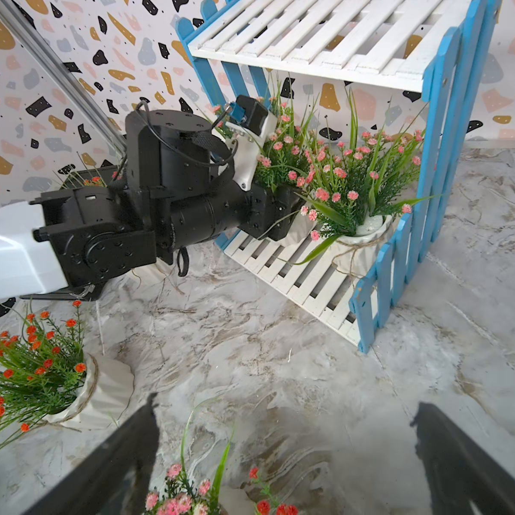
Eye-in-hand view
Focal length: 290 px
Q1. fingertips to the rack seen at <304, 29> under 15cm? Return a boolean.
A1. false

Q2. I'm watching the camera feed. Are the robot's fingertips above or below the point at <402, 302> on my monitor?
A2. below

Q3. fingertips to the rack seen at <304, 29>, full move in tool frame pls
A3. right by 1.2cm, up by 14.3cm and forward by 26.1cm

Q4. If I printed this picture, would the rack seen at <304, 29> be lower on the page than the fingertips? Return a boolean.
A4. false

